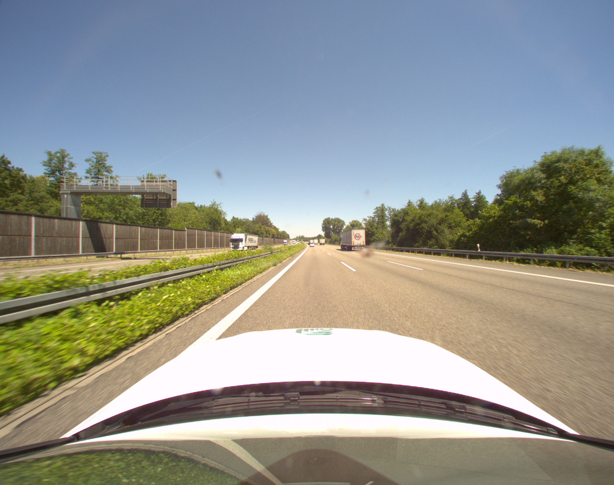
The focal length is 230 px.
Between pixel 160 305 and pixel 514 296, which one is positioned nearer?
pixel 160 305

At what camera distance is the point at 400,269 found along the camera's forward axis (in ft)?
42.7

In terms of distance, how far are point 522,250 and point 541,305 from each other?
53.9 ft

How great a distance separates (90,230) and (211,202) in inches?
1426

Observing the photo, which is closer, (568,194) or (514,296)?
(514,296)

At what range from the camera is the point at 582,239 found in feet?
47.7

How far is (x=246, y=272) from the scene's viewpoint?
10.6 metres

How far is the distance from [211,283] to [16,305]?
4.50 metres

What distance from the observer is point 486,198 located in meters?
57.2

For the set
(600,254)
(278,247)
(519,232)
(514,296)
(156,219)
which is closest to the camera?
(514,296)

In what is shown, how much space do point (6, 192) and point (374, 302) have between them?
4803 centimetres

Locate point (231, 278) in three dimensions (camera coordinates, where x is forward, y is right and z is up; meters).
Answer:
(9.05, -3.15, -1.44)

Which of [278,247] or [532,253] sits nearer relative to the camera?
[532,253]

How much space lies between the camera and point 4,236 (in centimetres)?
1817

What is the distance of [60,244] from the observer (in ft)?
73.0

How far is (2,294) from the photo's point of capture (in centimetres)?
323

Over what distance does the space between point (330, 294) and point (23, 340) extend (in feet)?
18.9

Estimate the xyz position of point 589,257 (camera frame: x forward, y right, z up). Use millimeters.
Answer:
(11093, 13442, -797)

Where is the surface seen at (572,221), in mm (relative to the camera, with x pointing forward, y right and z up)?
(15898, 18067, 1317)

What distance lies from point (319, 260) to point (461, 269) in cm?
1092

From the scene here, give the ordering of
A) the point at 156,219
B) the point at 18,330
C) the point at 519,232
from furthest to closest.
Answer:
the point at 156,219 > the point at 519,232 > the point at 18,330

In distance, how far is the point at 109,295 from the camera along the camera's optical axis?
15.3 feet

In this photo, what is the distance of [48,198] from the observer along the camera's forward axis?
1541 inches
